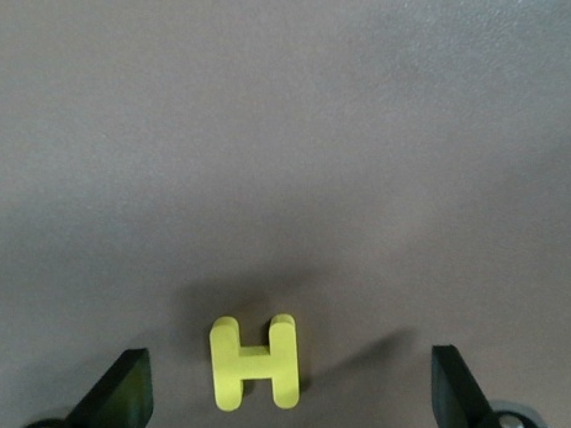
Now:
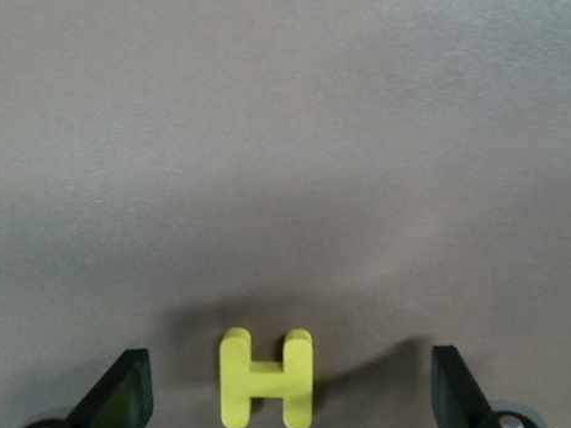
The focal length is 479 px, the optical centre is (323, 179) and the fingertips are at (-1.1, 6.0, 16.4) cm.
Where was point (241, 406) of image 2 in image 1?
[233, 389]
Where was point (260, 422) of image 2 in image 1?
[252, 402]
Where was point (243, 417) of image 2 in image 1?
[236, 398]
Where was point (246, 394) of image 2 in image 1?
[237, 377]
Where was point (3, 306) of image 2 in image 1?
[4, 310]
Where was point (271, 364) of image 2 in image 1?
[259, 348]
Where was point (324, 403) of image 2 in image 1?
[311, 381]
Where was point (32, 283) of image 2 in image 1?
[31, 287]
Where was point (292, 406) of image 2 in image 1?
[281, 385]
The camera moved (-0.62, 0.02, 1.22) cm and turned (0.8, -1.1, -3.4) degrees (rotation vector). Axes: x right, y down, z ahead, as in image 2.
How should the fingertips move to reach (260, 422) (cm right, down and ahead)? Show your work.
Same point in image 1: (252, 402)
Lens distortion: small
Without the rotation = (252, 402) rotated by (-0.8, 1.1, 3.4) degrees = (248, 405)
Shift in y = 405 - 422 = -17 px
Pixels from centre = 405 - 179 = 226 px
Depth = (focal length * move down - pixels from centre * move ahead) / shift = (479 * 0.02 - 226 * 1.22) / (-17) = (9.58 - 275.72) / (-17) = -266.14 / (-17) = 15.7 cm
Right of the camera = (x - centre x) * depth / focal length = (260 - 323) * 15.7 / 479 = -2.1 cm
Down from the camera = (y - centre y) * depth / focal length = (422 - 179) * 15.7 / 479 = 8.0 cm
From the fingertips = (right, down, depth) - fingertips = (-2.1, 8.0, 15.7) - (-1.1, 6.0, 16.4) = (-1.0, 2.0, -0.7) cm
If I closed now, would that point be between the fingertips? no
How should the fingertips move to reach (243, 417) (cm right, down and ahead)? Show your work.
Same point in image 1: (236, 398)
Lens distortion: small
Without the rotation = (236, 398) rotated by (-0.8, 1.1, 3.4) degrees = (232, 400)
Shift in y = 400 - 417 = -17 px
Pixels from centre = 400 - 179 = 221 px
Depth = (focal length * move down - pixels from centre * move ahead) / shift = (479 * 0.02 - 221 * 1.22) / (-17) = (9.58 - 269.62) / (-17) = -260.04 / (-17) = 15.3 cm
Right of the camera = (x - centre x) * depth / focal length = (243 - 323) * 15.3 / 479 = -2.6 cm
Down from the camera = (y - centre y) * depth / focal length = (417 - 179) * 15.3 / 479 = 7.6 cm
From the fingertips = (right, down, depth) - fingertips = (-2.6, 7.6, 15.3) - (-1.1, 6.0, 16.4) = (-1.5, 1.6, -1.1) cm
If I closed now, would that point be between the fingertips? maybe
